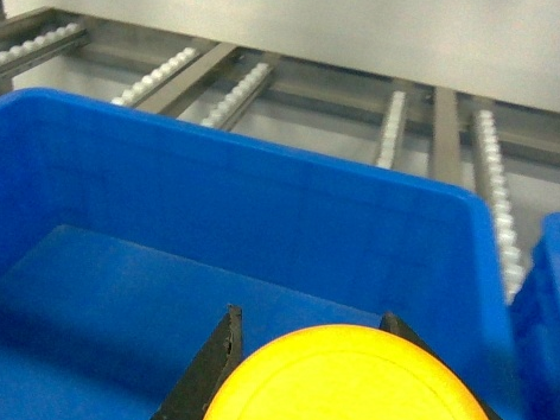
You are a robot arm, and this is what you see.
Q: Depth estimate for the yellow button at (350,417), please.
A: About 0.061 meters
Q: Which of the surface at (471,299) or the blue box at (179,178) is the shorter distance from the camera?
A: The surface at (471,299)
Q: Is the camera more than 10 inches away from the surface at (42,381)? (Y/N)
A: Y
